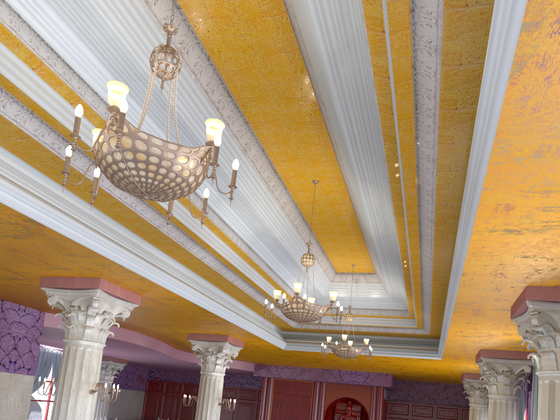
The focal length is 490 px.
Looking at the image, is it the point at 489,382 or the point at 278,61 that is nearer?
the point at 278,61

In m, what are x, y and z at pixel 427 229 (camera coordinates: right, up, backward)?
(1.67, -0.22, -5.71)

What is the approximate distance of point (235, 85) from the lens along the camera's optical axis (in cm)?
563

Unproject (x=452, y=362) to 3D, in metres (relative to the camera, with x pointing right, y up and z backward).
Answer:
(4.32, -3.73, -11.84)

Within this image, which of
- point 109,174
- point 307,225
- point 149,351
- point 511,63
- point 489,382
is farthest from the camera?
point 149,351

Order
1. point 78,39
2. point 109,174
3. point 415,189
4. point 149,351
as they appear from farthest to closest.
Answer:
point 149,351 → point 415,189 → point 78,39 → point 109,174

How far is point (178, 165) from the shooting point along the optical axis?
3008 mm

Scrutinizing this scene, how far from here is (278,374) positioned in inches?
674

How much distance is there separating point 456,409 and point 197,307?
42.7 ft

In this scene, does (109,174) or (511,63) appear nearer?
(511,63)

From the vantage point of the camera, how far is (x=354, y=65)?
436 cm

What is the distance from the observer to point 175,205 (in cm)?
634

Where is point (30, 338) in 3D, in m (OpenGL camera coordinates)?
(-5.26, -2.63, -10.02)

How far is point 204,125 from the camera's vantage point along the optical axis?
5.67 m

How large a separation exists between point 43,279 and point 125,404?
14.2m

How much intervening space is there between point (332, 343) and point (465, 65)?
10.1 m

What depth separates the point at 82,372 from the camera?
680cm

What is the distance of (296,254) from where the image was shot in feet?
30.3

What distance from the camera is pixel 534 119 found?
8.92 feet

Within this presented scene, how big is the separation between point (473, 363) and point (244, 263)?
6877mm

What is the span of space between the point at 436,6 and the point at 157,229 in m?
4.49

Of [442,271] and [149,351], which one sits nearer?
[442,271]

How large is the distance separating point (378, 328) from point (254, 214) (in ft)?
19.1
